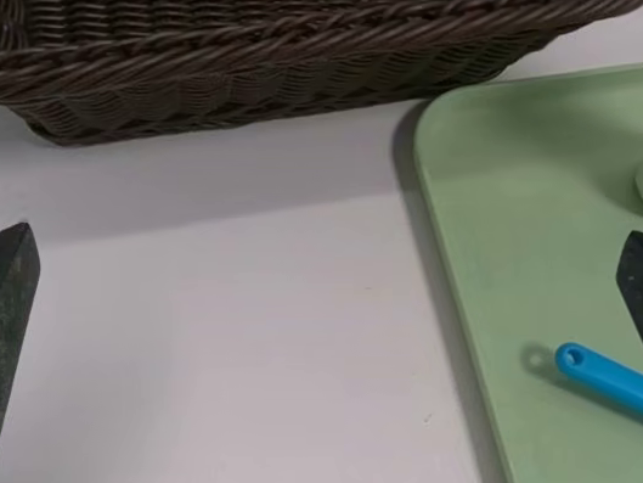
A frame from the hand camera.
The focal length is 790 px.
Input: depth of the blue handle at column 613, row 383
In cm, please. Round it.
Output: I'd estimate 32 centimetres.
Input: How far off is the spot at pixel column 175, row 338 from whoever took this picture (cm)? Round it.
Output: 33 centimetres.
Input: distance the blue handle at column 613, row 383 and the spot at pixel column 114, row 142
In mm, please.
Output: Approximately 245 millimetres.
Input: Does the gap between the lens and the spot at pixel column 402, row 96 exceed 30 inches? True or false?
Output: False.
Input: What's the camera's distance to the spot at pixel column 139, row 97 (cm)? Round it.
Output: 32 centimetres from the camera.
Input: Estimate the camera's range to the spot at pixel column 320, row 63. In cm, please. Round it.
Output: Roughly 32 centimetres from the viewpoint.
